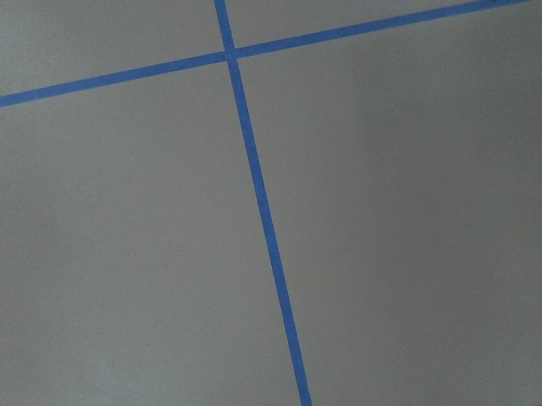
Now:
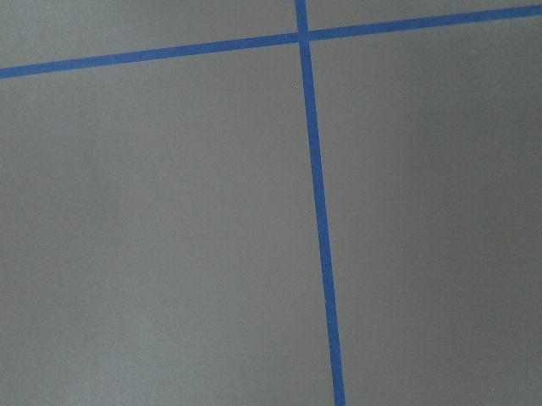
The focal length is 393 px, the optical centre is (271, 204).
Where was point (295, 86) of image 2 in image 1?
[228, 104]
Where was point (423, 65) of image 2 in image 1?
[350, 73]
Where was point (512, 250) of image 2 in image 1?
[455, 242]
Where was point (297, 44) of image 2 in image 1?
[225, 62]
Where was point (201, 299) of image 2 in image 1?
[157, 330]
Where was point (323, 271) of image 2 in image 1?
[277, 285]
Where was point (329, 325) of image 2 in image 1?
[289, 338]
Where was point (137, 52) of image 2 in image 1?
[61, 84]
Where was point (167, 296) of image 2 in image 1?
[120, 332]
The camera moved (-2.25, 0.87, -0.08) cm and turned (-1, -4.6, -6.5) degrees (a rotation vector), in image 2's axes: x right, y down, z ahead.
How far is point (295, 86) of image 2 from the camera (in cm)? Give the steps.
In image 1: (228, 104)
Lens distortion: small
With the camera's turn undone = (228, 104) rotated by (1, 4.6, 6.5) degrees = (271, 95)
Disparity in x = 271 - 295 = -24 px
Pixels from centre = 271 - 271 = 0 px
Depth = (focal length * move right - pixels from centre * move ahead) / disparity = (393 * (-2.25) - 0 * (-0.08)) / (-24) = (-884.25 - 0) / (-24) = -884.25 / (-24) = 36.8 cm
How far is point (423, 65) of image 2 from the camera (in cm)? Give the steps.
In image 1: (350, 73)
Lens distortion: small
With the camera's turn undone = (350, 73) rotated by (1, 4.6, 6.5) degrees = (399, 74)
Disparity in x = 399 - 423 = -24 px
Pixels from centre = 399 - 271 = 128 px
Depth = (focal length * move right - pixels from centre * move ahead) / disparity = (393 * (-2.25) - 128 * (-0.08)) / (-24) = (-884.25 - (-10.24)) / (-24) = -874.01 / (-24) = 36.4 cm
